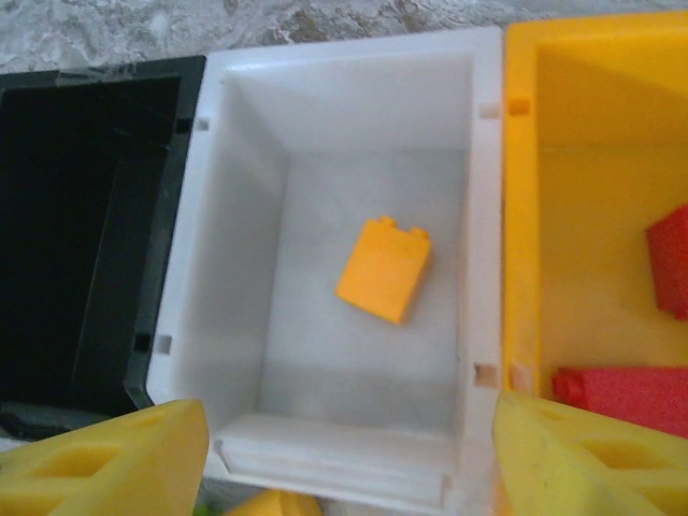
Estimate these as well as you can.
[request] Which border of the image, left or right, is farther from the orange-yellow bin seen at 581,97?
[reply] left
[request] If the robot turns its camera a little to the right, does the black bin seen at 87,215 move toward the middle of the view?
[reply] no
